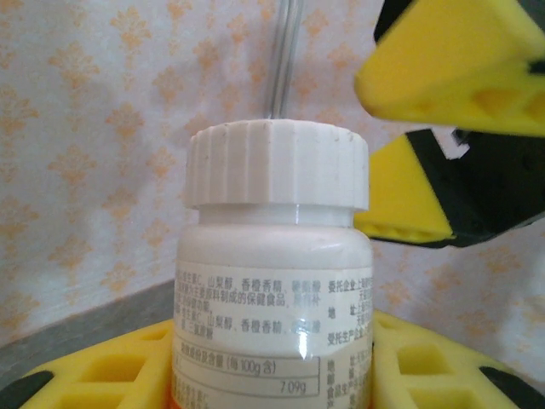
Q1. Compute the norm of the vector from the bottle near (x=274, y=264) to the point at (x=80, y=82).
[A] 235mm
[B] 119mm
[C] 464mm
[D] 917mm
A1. C

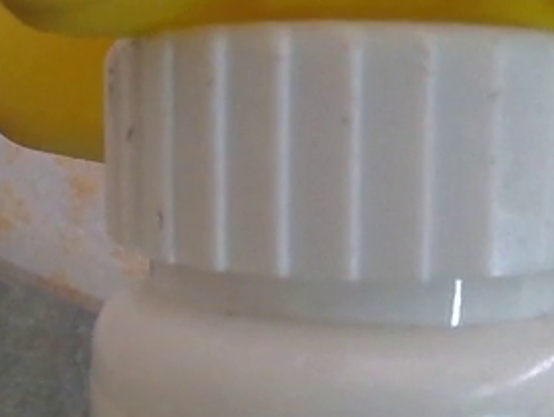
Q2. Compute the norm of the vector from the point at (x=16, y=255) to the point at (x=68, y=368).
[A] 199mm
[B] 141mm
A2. A

